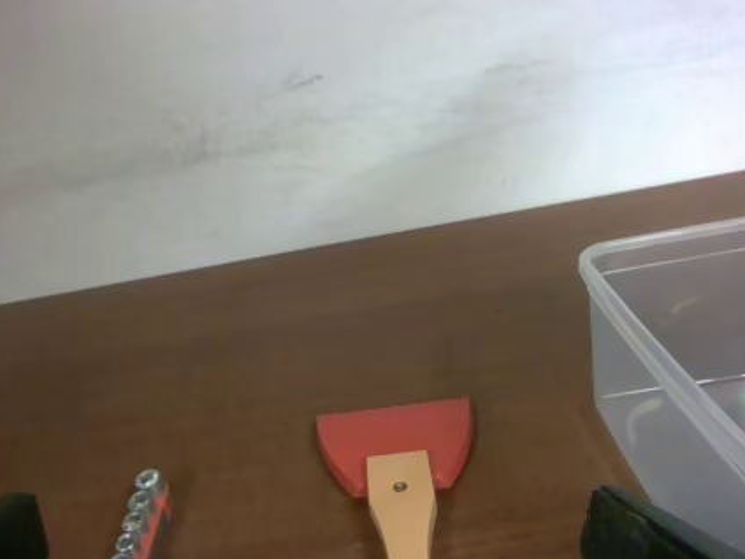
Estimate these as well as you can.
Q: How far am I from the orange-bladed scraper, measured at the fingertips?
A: My estimate: 24.2 cm.
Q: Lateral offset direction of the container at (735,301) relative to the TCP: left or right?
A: I'd say right.
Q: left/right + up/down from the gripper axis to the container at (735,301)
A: Move 22.5 cm right and 5.4 cm down.
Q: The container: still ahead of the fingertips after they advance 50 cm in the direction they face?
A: No.
